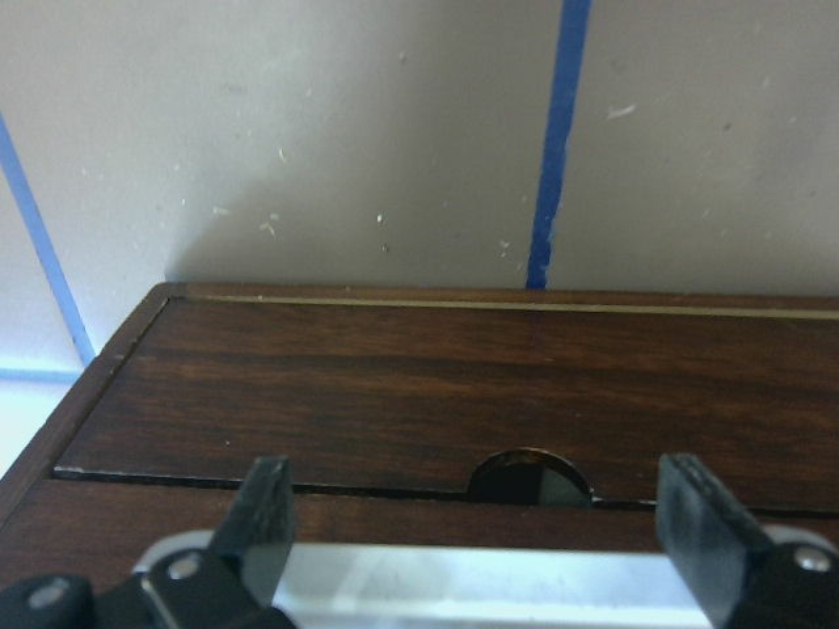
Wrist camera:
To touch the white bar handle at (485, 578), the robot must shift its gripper 0.4 centimetres to the right, 3.3 centimetres down and 0.1 centimetres back.
